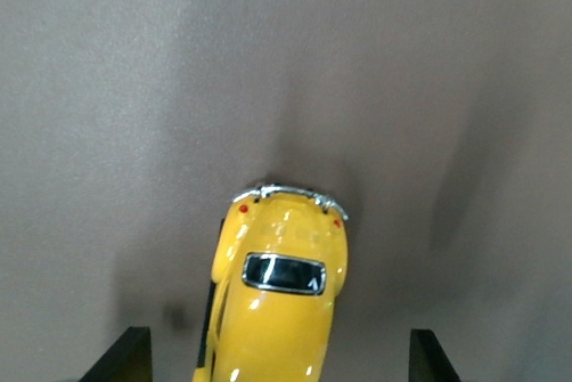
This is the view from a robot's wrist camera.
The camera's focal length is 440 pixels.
1. How far does the yellow beetle car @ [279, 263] sit from the gripper fingertips in cm? Leave out the unit.
4.0
